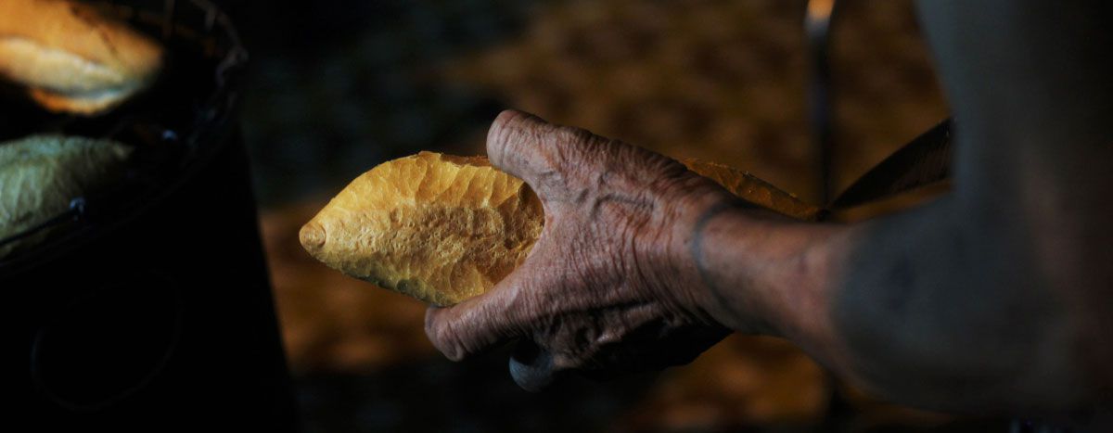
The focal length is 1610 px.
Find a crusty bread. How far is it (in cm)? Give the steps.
Location: (460, 222)
Endpoints: (300, 236), (816, 210)
Apparent span = sqrt((816 - 300)**2 + (236 - 210)**2) = 517 px
True span ~ 22.0 cm
Distance = focal length * true span / apparent span = 1610 * 22.0 / 517 = 68.5 cm
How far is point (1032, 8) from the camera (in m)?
0.436
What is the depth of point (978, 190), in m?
0.455
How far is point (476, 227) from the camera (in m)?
0.683
